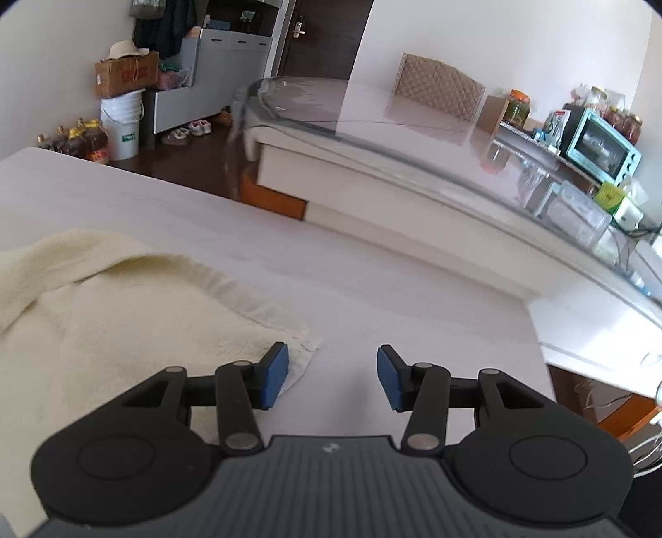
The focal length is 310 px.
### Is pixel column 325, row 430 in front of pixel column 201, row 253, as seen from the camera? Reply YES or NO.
YES

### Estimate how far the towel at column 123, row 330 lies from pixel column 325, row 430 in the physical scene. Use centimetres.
roughly 11.7 cm

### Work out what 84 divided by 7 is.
84 divided by 7 is 12.

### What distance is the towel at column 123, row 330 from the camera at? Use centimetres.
roughly 13.2 cm

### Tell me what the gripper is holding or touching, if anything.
Nothing clearly; its jaws are open and empty.

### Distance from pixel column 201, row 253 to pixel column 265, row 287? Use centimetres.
roughly 6.0 cm

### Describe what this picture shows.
An open black gripper with blue-tipped fingers is above a white surface with a cream cloth on it, in a room with a glass-topped table, jars, a small microwave-like appliance, a white bucket and a dark door.

